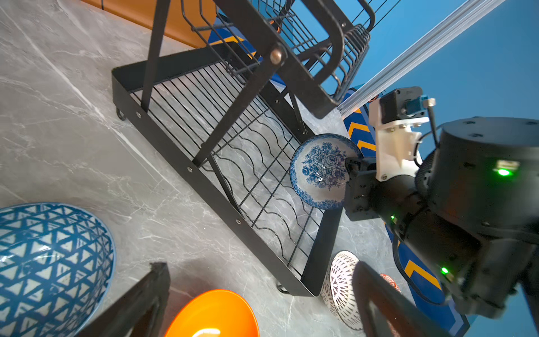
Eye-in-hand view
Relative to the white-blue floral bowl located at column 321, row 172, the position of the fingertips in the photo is lower.
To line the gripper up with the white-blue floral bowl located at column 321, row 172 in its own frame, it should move 10.6 cm right and 7.1 cm down.
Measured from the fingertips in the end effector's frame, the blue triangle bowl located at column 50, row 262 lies 21.3 cm left, 8.0 cm down and 7.0 cm forward.
